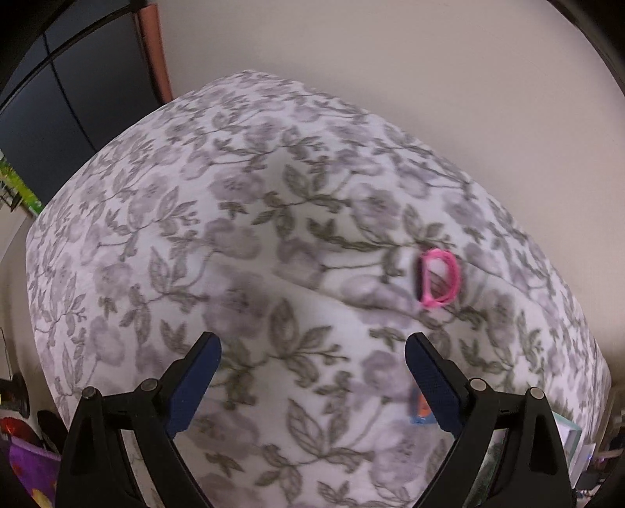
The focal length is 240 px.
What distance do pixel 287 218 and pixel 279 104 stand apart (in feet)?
0.867

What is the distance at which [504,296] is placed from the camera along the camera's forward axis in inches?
8.97

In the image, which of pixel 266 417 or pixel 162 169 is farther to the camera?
pixel 162 169

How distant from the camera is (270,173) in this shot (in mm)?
283

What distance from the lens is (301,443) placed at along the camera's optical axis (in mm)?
168

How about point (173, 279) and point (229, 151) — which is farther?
point (229, 151)

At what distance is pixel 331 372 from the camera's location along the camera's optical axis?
0.640 feet

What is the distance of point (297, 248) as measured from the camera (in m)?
0.242

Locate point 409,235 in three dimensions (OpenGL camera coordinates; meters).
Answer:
(0.111, 0.037, -0.256)

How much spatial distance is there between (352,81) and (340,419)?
0.523 meters

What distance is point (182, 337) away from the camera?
0.197 meters

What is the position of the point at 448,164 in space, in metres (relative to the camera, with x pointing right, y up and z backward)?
(0.221, 0.168, -0.317)

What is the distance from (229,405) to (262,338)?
0.069 meters

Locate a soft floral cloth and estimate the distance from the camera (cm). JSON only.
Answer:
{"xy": [297, 242], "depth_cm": 24.5}

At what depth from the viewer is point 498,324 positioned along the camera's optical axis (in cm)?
21.6

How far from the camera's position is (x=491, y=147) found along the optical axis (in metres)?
0.261

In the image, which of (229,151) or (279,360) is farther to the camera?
(229,151)

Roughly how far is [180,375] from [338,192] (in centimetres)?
25.3
